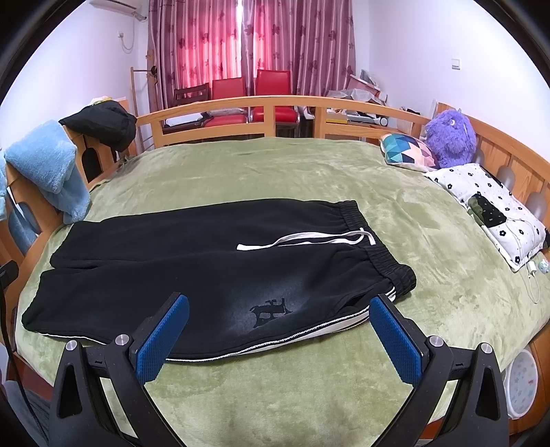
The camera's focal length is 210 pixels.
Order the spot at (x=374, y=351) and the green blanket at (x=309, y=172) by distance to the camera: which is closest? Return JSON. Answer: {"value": "spot at (x=374, y=351)"}
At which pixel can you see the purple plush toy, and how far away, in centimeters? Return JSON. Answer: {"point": [450, 138], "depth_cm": 77.2}
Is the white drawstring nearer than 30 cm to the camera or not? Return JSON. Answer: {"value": false}
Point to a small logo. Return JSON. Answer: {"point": [270, 309]}
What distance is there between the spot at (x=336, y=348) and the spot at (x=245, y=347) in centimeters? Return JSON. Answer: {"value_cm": 13.6}
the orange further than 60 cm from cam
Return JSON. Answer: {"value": null}
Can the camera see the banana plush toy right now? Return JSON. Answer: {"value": false}
